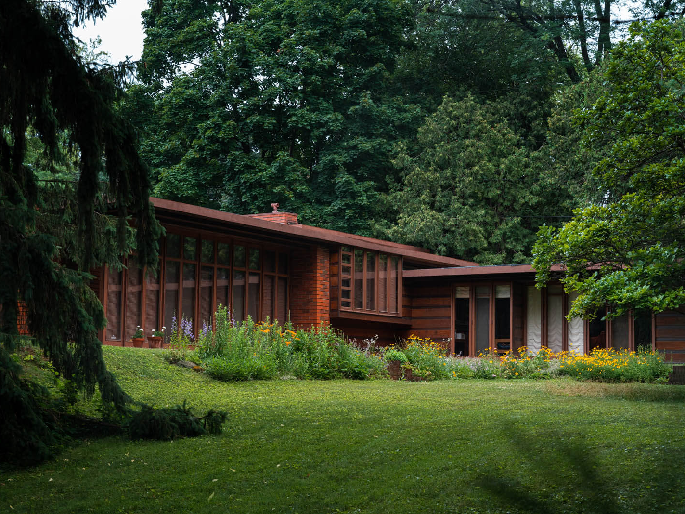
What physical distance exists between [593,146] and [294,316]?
9.07 meters

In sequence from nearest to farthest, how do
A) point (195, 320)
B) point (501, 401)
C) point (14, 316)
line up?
point (14, 316) → point (501, 401) → point (195, 320)

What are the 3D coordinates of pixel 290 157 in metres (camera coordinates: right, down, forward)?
(-1.84, -3.52, 27.83)

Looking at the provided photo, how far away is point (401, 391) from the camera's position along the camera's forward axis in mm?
11775

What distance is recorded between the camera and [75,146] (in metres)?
6.77

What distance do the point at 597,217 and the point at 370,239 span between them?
10.2m

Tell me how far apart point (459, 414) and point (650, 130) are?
198 inches

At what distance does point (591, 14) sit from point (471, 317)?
1952 centimetres

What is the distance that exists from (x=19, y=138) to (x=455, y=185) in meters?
21.0

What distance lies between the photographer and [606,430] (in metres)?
6.99

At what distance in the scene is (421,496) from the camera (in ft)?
17.8

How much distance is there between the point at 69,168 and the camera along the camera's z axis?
857 cm

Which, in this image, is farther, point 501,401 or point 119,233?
point 501,401

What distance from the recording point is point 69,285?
21.6 ft

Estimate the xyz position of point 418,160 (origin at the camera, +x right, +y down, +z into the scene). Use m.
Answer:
(2.63, -3.37, 27.49)

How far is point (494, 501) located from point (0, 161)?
487cm

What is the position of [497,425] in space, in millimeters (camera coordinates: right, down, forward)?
(1452, 1574, 7386)

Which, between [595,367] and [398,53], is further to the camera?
[398,53]

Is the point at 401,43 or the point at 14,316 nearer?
the point at 14,316

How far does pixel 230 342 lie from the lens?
13.6 metres

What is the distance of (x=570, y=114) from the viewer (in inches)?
1015

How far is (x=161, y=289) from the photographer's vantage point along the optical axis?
16.7 meters

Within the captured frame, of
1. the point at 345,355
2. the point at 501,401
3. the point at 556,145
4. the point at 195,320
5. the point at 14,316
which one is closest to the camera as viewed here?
the point at 14,316
